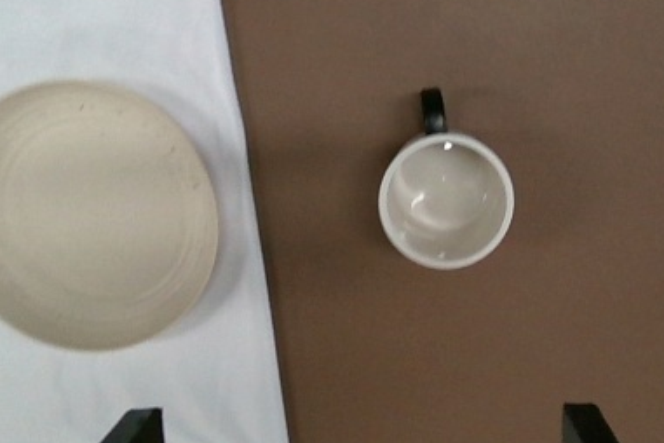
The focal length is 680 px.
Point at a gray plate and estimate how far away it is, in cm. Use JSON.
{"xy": [81, 215], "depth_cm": 56.3}
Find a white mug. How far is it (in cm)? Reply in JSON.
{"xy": [445, 204], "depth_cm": 56.1}
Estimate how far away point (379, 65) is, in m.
0.547
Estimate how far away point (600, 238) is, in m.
0.567
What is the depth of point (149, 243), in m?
0.564
